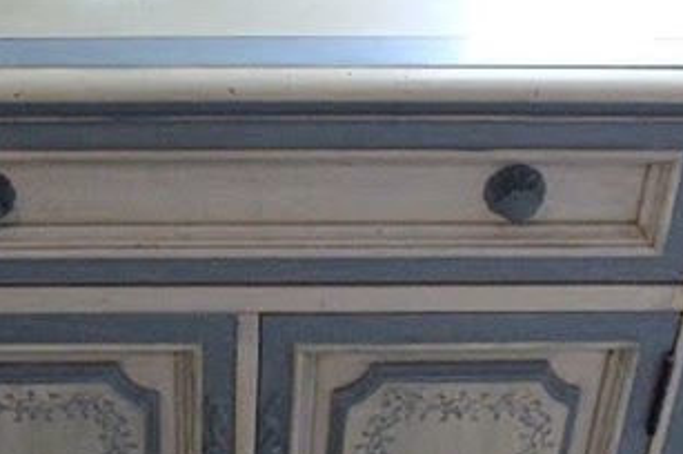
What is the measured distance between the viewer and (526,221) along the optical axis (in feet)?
2.96

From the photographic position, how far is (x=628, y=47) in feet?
2.82

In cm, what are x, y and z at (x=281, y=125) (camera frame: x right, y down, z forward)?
(-4, -6, 85)

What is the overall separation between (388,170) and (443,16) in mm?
98

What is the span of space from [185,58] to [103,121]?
6 centimetres

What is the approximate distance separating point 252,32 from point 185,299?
0.18 metres

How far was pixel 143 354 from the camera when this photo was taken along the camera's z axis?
3.09 feet

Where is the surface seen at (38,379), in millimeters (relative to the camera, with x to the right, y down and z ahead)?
(-203, 102, 947)

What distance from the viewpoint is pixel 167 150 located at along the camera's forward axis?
2.79 ft

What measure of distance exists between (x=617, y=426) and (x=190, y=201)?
346 millimetres

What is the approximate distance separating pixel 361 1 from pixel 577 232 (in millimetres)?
197

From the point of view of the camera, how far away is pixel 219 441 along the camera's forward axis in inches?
38.7

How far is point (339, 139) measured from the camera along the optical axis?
86 centimetres

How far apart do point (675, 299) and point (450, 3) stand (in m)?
0.24

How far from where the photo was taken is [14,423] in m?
0.97

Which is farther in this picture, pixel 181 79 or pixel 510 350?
pixel 510 350

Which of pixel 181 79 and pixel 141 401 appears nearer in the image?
pixel 181 79

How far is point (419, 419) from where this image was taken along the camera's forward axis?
994 mm

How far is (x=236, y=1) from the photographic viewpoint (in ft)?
2.90

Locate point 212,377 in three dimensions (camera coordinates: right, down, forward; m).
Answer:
(-0.09, 0.10, 0.95)
